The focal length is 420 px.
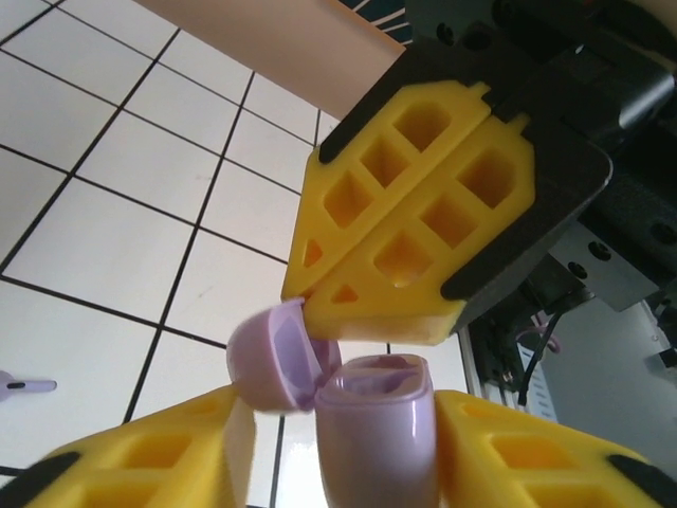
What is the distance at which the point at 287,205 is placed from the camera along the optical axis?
43.3 centimetres

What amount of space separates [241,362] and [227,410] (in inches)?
0.58

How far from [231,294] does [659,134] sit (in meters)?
0.295

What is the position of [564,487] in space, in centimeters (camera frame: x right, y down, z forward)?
(3.1, 3.2, 5.7)

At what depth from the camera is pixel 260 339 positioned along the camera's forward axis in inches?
2.78

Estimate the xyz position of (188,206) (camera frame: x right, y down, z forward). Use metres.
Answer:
(-0.128, -0.043, 0.363)

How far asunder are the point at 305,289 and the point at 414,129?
45 mm

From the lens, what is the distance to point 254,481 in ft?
0.871

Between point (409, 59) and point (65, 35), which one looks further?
point (65, 35)

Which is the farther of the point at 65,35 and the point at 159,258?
the point at 65,35

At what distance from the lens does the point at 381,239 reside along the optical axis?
0.091 meters

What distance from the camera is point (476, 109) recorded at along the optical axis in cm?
8.7

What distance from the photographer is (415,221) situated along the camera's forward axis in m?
0.089

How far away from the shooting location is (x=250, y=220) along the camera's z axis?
393 mm

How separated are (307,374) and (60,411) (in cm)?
21.9

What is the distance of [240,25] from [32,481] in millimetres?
628

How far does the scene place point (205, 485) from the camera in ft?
0.211

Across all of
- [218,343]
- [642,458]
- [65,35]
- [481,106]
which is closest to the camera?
[642,458]

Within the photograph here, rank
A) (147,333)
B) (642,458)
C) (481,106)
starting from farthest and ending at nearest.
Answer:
(147,333)
(481,106)
(642,458)

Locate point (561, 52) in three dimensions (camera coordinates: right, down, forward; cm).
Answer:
(4.9, -4.4, 8.9)

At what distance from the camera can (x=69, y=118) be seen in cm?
34.7

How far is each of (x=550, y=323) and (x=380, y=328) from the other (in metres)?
0.398

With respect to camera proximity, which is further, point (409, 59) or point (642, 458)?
point (409, 59)
